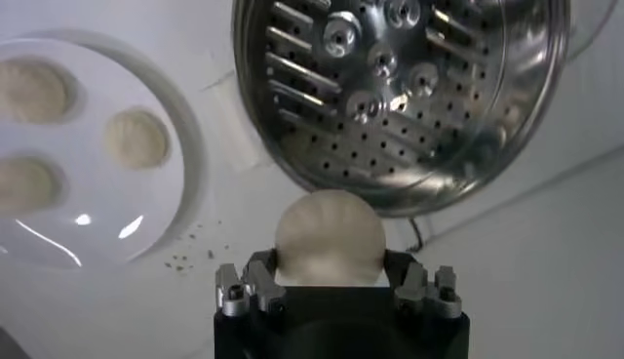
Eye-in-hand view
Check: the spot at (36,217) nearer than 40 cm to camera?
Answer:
No.
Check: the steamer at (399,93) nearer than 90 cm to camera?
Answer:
Yes.
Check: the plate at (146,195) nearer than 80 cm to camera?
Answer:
Yes.
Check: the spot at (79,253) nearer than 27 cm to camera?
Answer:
No.
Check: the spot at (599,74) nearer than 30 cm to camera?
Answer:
No.
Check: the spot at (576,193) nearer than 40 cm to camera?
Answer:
No.
